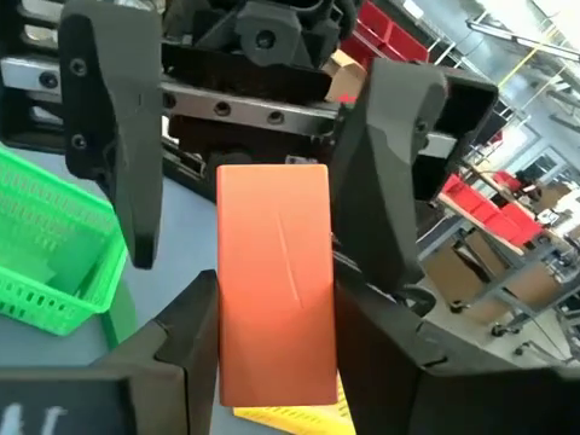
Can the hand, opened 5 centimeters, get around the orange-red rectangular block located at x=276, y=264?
Yes
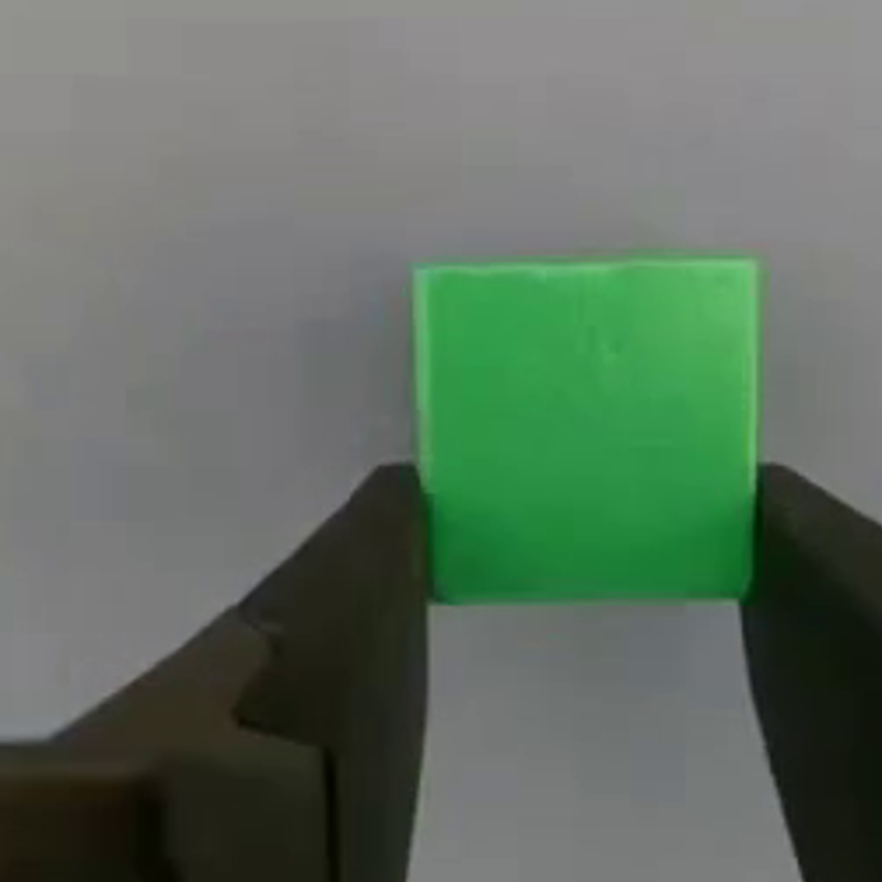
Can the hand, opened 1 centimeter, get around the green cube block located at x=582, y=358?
No
